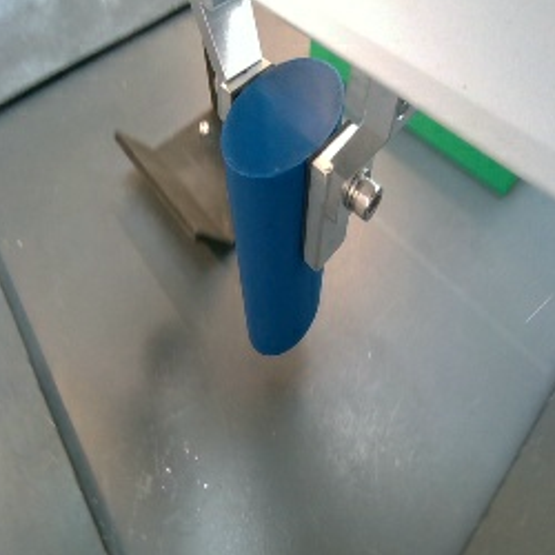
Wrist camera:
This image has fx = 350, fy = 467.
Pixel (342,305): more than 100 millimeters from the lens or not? Yes.
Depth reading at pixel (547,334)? It's 238 millimeters away.
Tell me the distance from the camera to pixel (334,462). That's 206 millimeters.
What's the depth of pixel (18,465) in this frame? It's 182 millimeters away.
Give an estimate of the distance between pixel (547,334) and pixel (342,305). Close to 137 millimeters.
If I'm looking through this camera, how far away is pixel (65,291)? Around 264 millimeters.
